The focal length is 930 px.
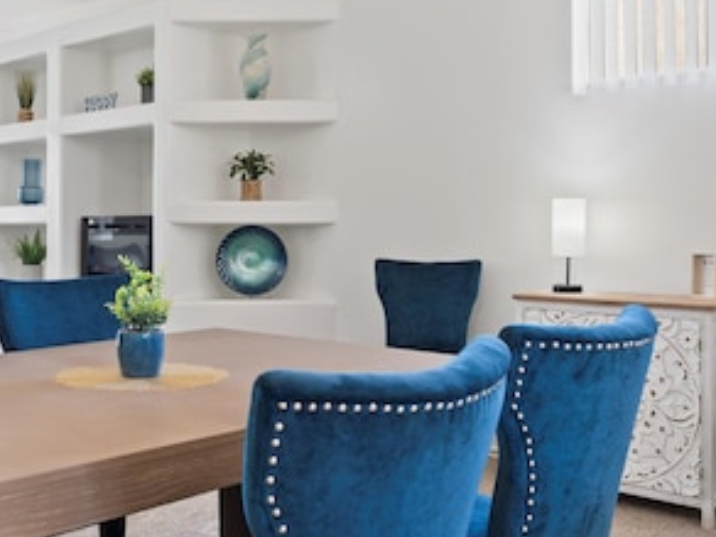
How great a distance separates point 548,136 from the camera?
4.28 meters

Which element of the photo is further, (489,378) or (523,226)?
(523,226)

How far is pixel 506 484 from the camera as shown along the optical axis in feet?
5.27

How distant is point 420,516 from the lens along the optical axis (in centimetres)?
119

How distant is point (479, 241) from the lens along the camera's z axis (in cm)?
451

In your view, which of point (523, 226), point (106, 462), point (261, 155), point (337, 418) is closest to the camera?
point (337, 418)

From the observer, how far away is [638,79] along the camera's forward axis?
159 inches

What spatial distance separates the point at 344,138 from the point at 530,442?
3558 millimetres

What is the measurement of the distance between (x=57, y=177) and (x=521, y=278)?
2948mm

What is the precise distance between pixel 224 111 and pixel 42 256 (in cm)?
195

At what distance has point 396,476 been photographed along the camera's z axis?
113 centimetres

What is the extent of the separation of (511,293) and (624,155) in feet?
2.57

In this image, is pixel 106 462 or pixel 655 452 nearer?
pixel 106 462

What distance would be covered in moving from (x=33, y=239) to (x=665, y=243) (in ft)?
13.7

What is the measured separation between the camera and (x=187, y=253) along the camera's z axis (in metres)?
5.09

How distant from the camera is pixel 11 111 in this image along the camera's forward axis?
646 cm

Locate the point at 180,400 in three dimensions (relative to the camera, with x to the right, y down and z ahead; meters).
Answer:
(-0.33, 0.25, 1.73)

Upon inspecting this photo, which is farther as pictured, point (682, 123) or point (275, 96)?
point (275, 96)

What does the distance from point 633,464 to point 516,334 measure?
7.60 feet

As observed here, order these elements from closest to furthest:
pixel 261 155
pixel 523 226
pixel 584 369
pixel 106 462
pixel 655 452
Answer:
pixel 106 462 → pixel 584 369 → pixel 655 452 → pixel 523 226 → pixel 261 155

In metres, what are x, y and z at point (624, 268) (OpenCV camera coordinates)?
(1.08, -0.01, 4.10)

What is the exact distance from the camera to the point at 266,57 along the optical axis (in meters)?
5.09

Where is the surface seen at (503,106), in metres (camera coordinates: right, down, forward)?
(0.66, -0.75, 4.41)
